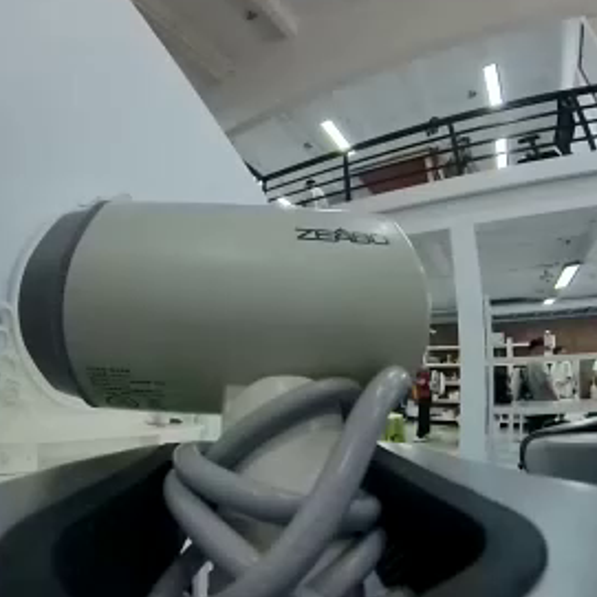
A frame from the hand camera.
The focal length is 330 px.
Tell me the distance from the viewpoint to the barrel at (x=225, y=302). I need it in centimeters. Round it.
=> 10 centimeters
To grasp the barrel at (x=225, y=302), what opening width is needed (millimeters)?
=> 65 millimeters
